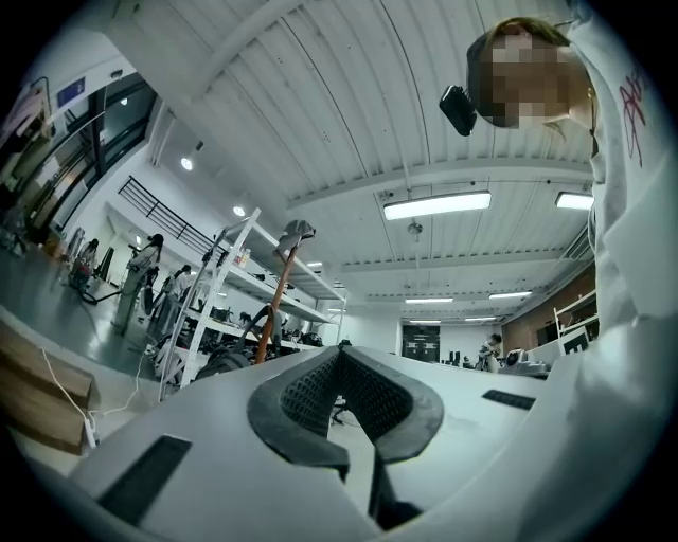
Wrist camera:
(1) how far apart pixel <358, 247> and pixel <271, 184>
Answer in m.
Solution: About 1.870 m
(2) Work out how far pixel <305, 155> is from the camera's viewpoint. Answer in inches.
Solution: About 63.4 in
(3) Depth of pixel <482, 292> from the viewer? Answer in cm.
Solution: About 380.4 cm
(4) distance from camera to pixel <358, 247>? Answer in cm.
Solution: About 307.8 cm
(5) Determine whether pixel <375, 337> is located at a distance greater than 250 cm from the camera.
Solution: Yes
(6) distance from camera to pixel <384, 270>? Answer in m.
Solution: About 3.365 m
